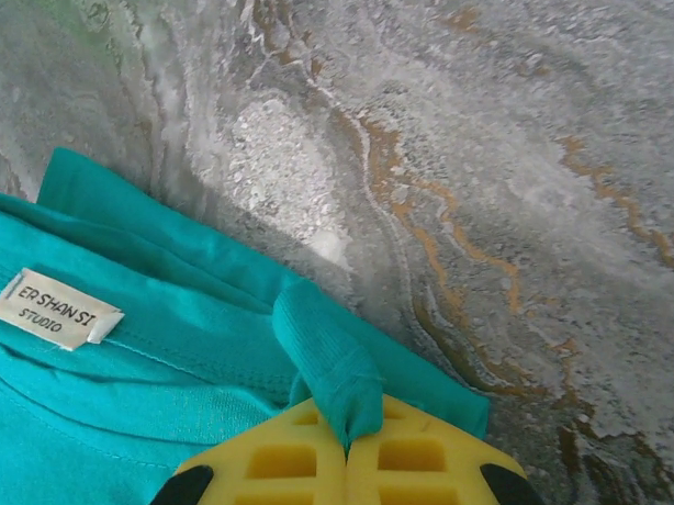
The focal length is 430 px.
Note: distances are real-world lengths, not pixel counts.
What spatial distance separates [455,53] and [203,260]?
9.8 cm

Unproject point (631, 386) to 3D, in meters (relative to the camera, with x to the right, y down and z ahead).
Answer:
(0.061, 0.028, 0.087)

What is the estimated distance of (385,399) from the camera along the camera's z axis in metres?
0.087

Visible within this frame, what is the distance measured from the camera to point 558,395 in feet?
0.307

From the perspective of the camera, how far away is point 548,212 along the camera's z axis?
99mm

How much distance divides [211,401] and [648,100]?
12.4cm

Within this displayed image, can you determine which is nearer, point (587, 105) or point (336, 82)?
point (587, 105)

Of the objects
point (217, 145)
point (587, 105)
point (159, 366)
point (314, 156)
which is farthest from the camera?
point (217, 145)

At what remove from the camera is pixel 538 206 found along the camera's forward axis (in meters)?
0.100

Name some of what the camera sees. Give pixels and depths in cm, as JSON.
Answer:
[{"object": "white label", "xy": [54, 310], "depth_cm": 11.9}]

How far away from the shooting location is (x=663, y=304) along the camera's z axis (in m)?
0.085

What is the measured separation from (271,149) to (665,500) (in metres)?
0.137

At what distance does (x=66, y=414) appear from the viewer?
12.6cm

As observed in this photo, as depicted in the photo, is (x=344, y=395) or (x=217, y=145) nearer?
(x=344, y=395)

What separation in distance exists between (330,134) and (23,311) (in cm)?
10.2

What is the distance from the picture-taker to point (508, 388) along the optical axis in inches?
3.91

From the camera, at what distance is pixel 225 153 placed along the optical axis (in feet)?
0.526

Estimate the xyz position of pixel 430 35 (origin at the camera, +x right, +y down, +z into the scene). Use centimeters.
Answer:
(2.6, -6.1, 12.0)
